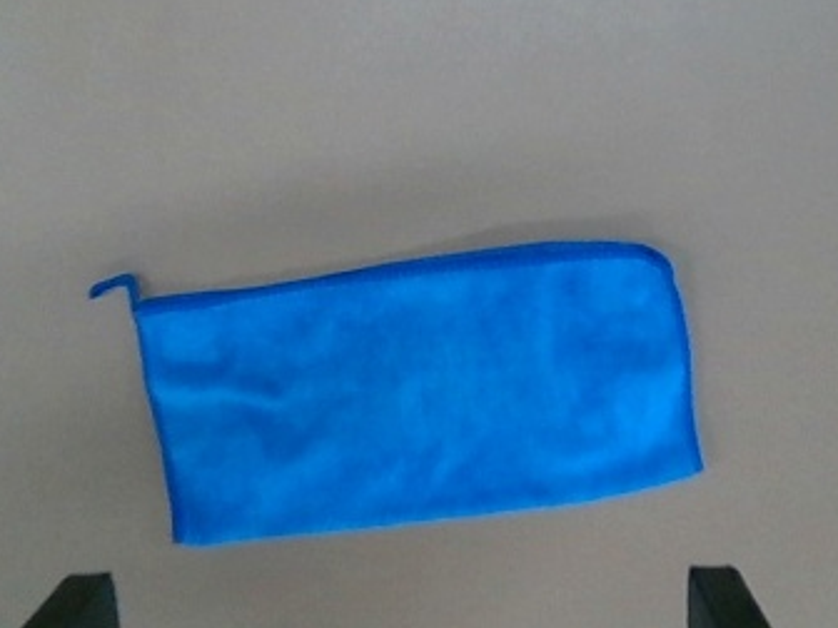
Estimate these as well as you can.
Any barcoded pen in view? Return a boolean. false
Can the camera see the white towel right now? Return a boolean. false
